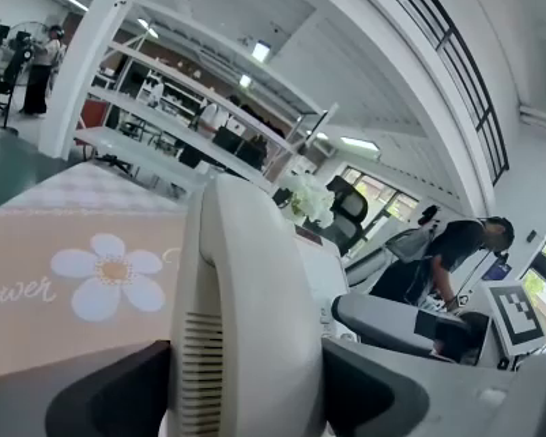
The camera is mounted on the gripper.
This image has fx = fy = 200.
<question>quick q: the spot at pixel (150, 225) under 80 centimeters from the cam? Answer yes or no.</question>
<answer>yes</answer>
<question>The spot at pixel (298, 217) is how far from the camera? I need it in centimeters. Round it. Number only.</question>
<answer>50</answer>
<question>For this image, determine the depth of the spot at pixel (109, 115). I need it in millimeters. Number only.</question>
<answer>1803</answer>
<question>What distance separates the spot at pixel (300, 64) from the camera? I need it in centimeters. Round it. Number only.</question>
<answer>297</answer>
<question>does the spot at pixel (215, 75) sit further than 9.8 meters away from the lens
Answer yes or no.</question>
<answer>no</answer>
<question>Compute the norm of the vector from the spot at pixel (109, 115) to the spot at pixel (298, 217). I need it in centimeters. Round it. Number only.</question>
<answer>260</answer>
